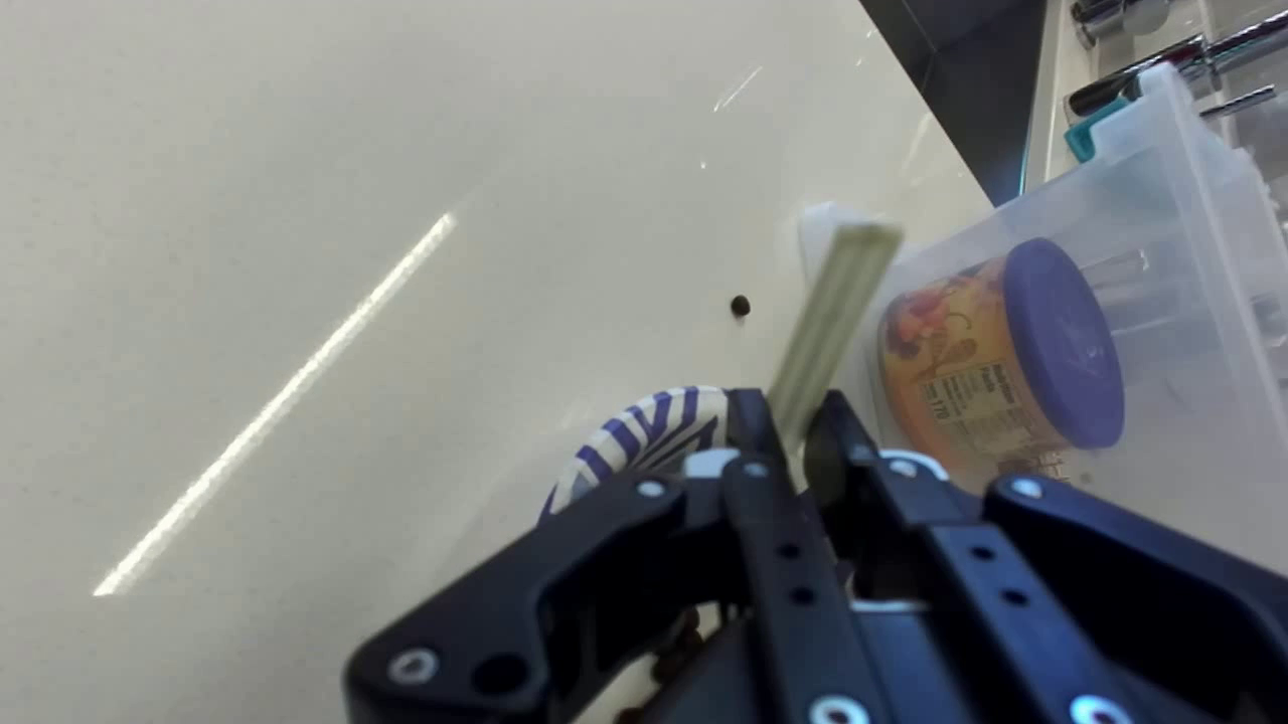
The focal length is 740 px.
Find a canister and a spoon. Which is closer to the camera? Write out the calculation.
Canister: at (970, 363), depth: about 28.4 cm
Spoon: at (832, 326), depth: about 15.2 cm
Compare the depths: 15.2 < 28.4
Closer to the camera: spoon
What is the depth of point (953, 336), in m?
0.291
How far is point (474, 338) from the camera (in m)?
0.207
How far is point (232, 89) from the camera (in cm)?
17.8
